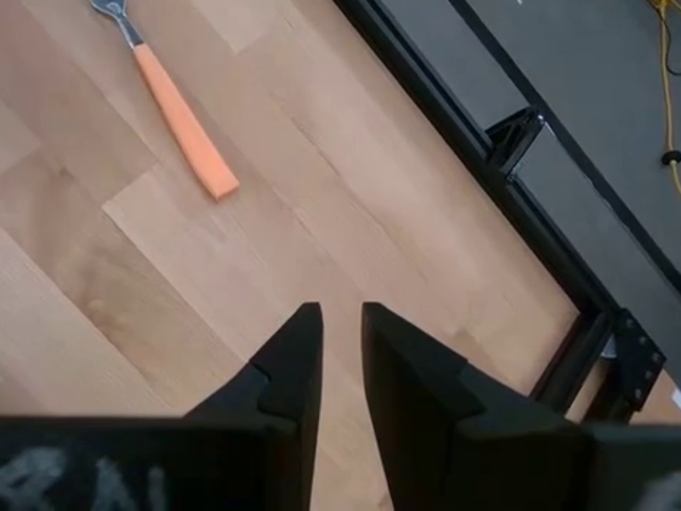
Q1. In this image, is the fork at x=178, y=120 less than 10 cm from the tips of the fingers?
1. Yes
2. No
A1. 2

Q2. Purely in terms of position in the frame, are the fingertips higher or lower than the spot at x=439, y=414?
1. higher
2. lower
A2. 1

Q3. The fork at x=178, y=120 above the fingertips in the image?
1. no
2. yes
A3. 2

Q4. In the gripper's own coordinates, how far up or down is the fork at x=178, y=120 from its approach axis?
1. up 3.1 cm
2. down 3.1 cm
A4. 1

